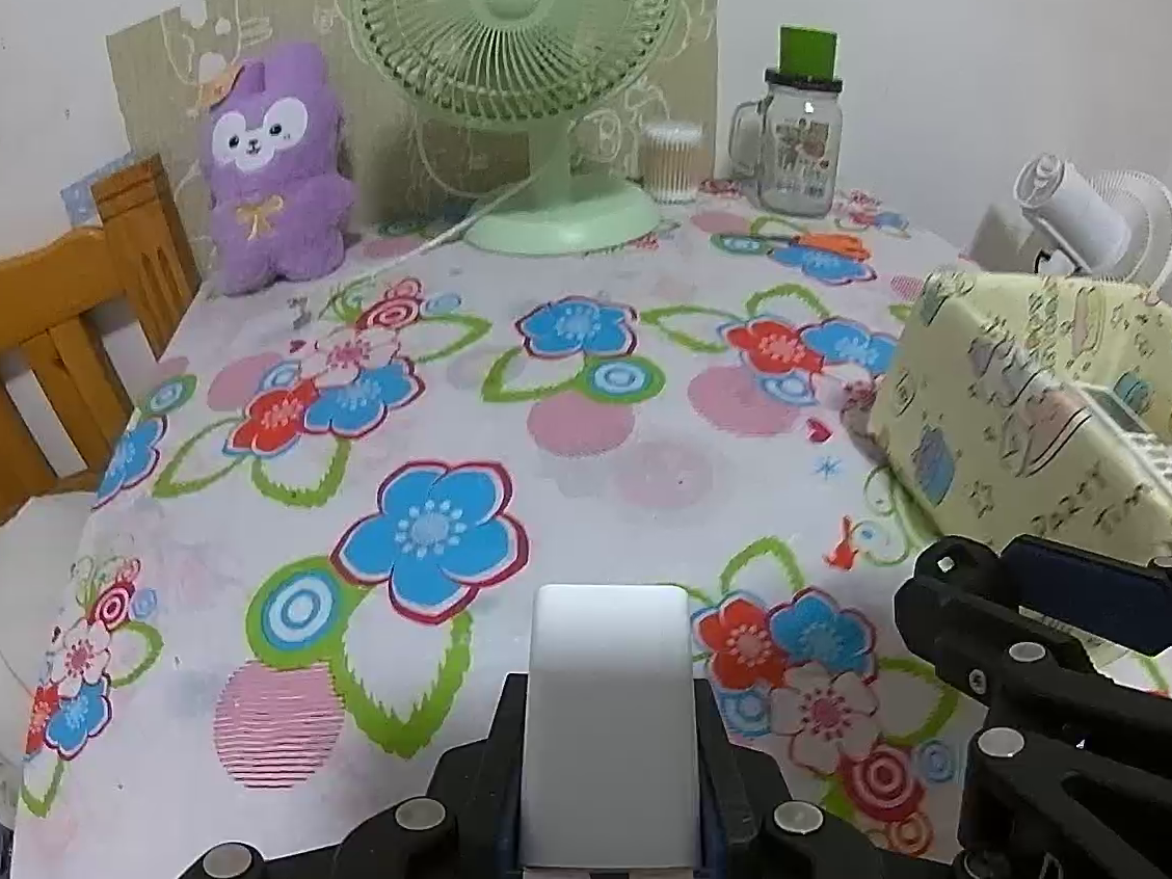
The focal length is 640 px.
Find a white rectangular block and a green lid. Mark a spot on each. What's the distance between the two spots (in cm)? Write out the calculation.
White rectangular block: pixel (610, 718), depth ≈ 9.1 cm
Green lid: pixel (808, 54), depth ≈ 41.9 cm
Gap in the image plane ≈ 47.3 cm
Depth gap = 41.9 − 9.1 = 32.8 cm
Straight-line distance = √(gap in the image plane² + depth gap²) = √(47.3² + 32.8²) = 57.6 cm
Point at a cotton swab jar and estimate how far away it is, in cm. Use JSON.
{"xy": [674, 162], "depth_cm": 52.7}
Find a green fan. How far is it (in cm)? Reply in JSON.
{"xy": [522, 43], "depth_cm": 31.3}
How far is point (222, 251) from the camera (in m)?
0.442
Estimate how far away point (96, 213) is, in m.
0.413
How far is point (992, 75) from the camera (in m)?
0.561
